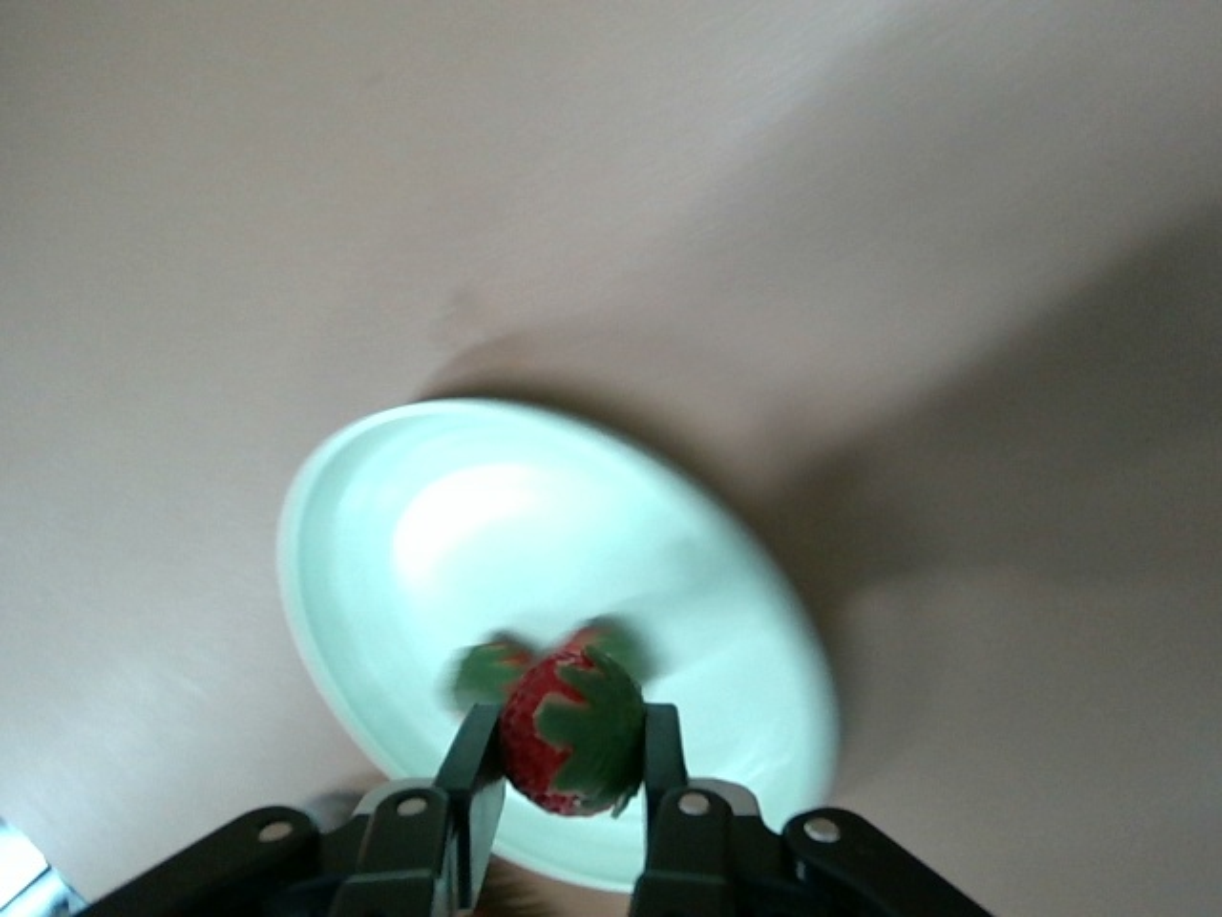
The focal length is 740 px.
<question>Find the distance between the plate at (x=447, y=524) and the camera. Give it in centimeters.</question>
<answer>Depth: 25.5 cm.</answer>
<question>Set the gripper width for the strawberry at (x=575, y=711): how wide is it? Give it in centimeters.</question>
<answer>It measures about 2.8 cm.</answer>
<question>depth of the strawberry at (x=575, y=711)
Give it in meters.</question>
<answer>Depth: 0.141 m.</answer>
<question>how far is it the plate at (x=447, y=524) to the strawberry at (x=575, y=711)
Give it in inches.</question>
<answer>roughly 5.0 in</answer>
